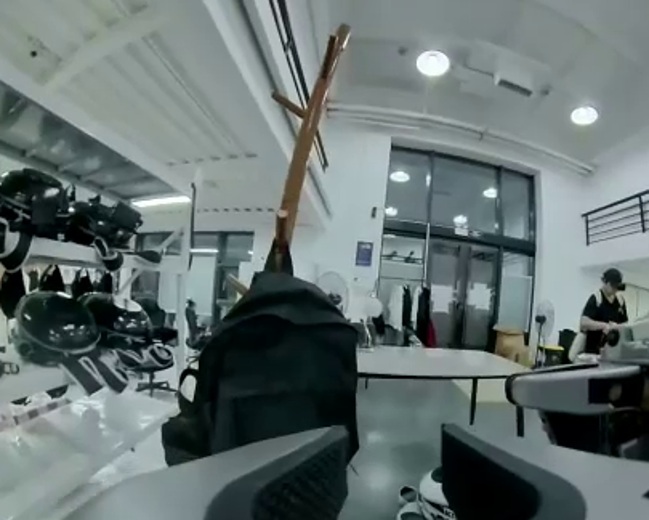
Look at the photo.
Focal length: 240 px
the spot at pixel (366, 247) ↔ the spot at pixel (560, 235) distance (cm): 460
the spot at pixel (552, 424) observed depth (cm): 11
distance from the spot at pixel (193, 302) to the spot at pixel (568, 312) (cm): 785
straight-line distance the spot at pixel (507, 333) to the spot at pixel (552, 424) (cm): 561
